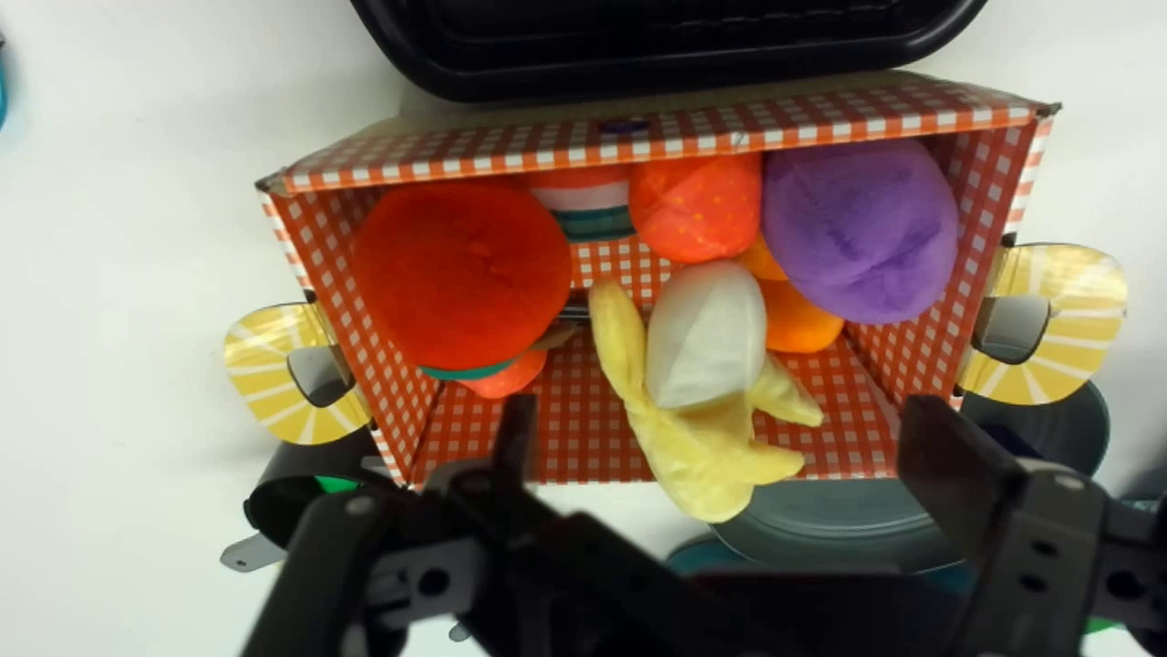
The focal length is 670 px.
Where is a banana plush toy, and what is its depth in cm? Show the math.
Pixel: (711, 464)
Edges: (630, 423), (751, 339)
Size in pixels = √((751 − 630)² + (423 − 339)²) = 147 px
Real size ≈ 5.9 cm
Distance from the camera = focal length × real size / size in pixels = 670 × 5.9 / 147 = 26.9 cm
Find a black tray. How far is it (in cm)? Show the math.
Pixel: (476, 48)
Edges: (384, 51), (933, 51)
Size in pixels = 933 − 384 = 549 px
Real size ≈ 21.6 cm
Distance from the camera = focal length × real size / size in pixels = 670 × 21.6 / 549 = 26.4 cm
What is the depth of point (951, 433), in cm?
13.7
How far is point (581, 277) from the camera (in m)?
0.36
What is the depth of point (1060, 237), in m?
0.35
